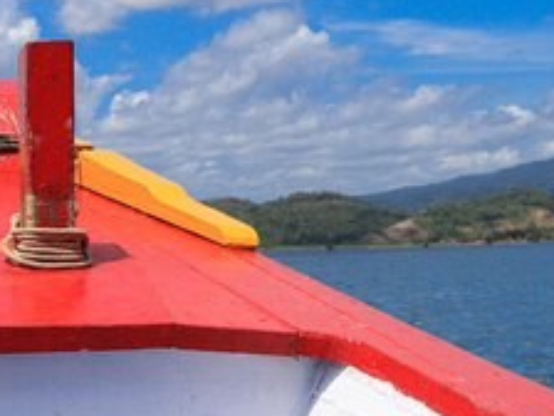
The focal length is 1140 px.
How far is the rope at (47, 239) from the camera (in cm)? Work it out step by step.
Edges: (1, 240), (92, 261)
True span ≈ 34.8 cm
Span in pixels = √((92 - 1)² + (261 - 240)²) = 93 px
Distance from the camera = focal length · true span / span in pixels = 1140 · 34.8 / 93 = 426.6 cm
